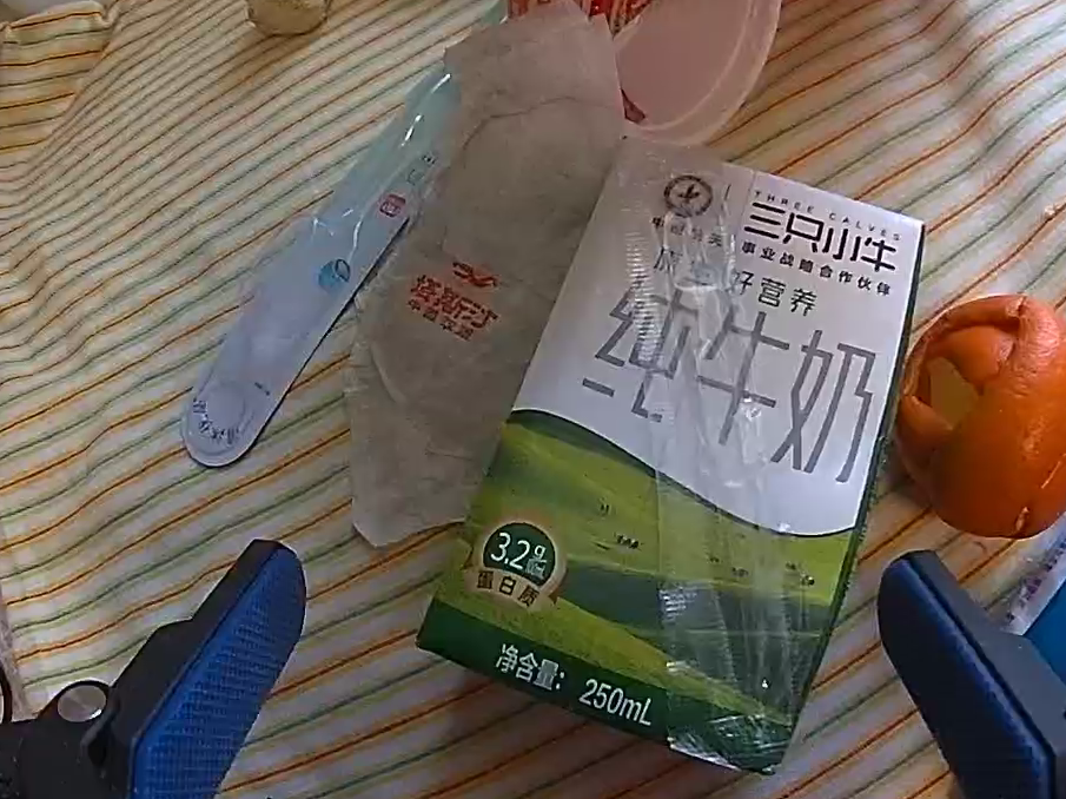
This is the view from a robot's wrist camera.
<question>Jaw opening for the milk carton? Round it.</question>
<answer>0.06 meters.</answer>
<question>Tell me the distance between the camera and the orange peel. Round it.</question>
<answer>0.11 meters.</answer>
